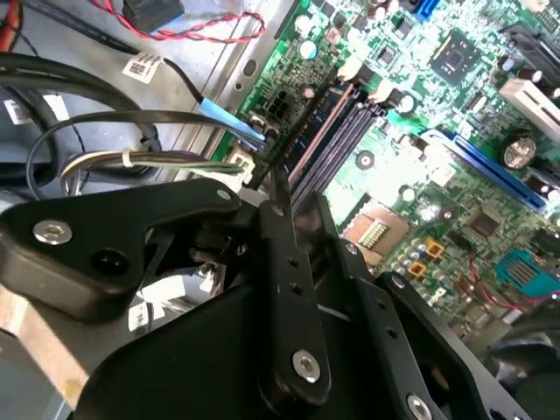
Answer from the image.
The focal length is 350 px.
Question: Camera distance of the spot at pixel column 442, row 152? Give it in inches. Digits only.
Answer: 8.4

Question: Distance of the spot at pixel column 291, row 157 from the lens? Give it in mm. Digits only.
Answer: 181

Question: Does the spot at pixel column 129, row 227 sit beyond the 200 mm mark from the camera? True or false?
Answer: False

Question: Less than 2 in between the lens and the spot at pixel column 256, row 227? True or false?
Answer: False

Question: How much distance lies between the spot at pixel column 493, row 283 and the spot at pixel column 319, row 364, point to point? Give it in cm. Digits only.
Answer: 25.0

